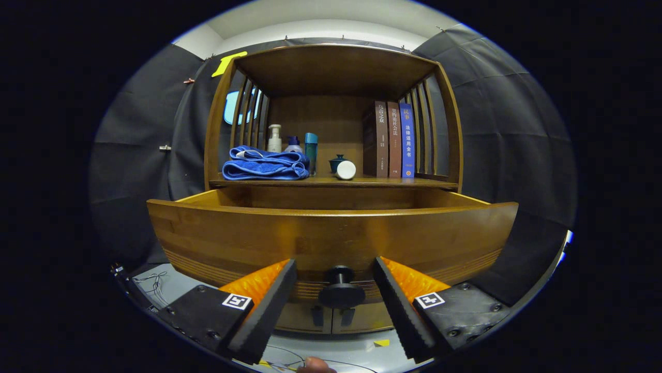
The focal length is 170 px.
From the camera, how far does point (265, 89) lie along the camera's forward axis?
47.8 cm

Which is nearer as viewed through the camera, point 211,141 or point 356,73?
point 211,141

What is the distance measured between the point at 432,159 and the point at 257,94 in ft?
2.005

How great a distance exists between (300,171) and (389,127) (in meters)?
0.318

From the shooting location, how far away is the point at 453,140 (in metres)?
0.292

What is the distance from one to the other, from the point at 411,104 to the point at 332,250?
0.580 meters

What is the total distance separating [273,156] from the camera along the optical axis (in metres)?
0.342

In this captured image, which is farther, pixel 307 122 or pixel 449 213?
pixel 307 122

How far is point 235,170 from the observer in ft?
1.000

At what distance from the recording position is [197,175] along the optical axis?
90.1 centimetres

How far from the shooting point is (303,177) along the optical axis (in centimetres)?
34.2

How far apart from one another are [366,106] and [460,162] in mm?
467

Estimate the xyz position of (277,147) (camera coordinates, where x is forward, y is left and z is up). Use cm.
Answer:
(49.3, 18.1, 16.5)

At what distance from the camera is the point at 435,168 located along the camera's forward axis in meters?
0.393

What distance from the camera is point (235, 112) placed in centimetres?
34.7

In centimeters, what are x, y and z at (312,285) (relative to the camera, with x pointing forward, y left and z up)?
(14.6, 2.3, -10.7)

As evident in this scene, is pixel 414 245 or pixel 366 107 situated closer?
pixel 414 245

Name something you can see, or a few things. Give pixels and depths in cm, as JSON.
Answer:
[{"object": "wooden drawer", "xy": [331, 235], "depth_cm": 13.8}, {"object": "white round cap", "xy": [346, 169], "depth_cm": 33.2}, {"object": "folded blue towel", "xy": [265, 165], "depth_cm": 31.0}, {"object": "worktop", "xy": [439, 184], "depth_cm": 30.3}]
